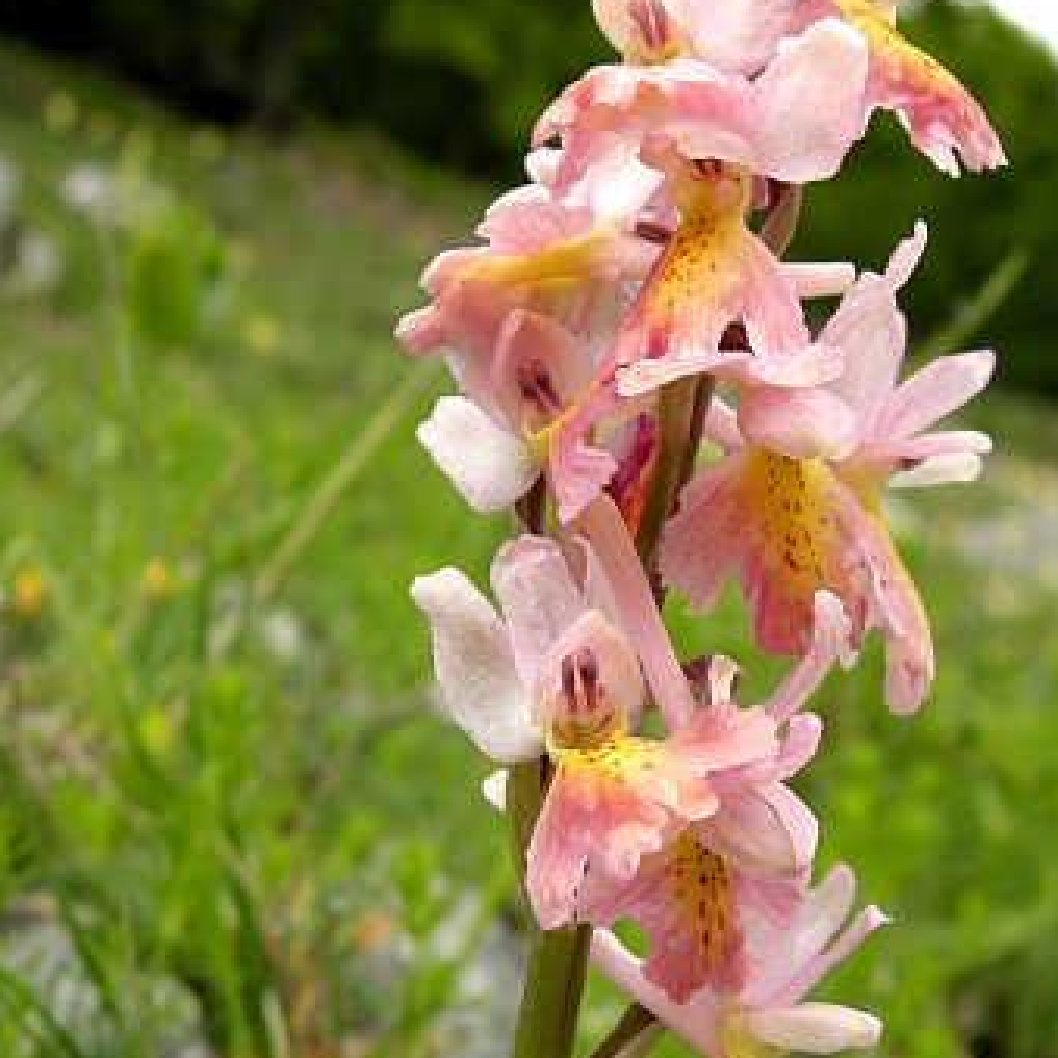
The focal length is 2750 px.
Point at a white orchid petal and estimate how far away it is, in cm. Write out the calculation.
Location: (475, 666)
Edges: (438, 572), (516, 759)
Span in the image = √((516 - 438)² + (759 - 572)²) = 203 px
True span ≈ 1.4 cm
Distance = focal length · true span / span in the image = 2750 · 1.4 / 203 = 19.0 cm
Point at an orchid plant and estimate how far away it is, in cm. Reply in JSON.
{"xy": [688, 494], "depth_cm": 19.0}
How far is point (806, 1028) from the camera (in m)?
0.194
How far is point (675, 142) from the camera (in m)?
0.185
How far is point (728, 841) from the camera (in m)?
0.182
